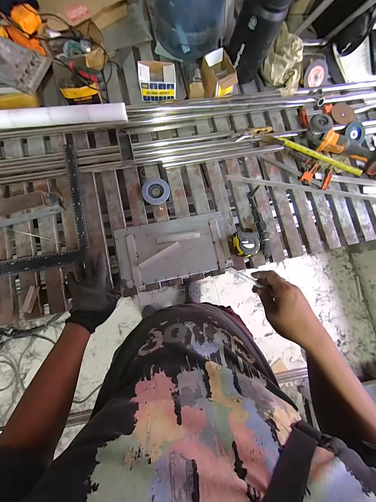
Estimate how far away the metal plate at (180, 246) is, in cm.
68.2
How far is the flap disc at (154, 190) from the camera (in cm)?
70.8
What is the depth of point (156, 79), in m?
0.690
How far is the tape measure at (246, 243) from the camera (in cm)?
69.5
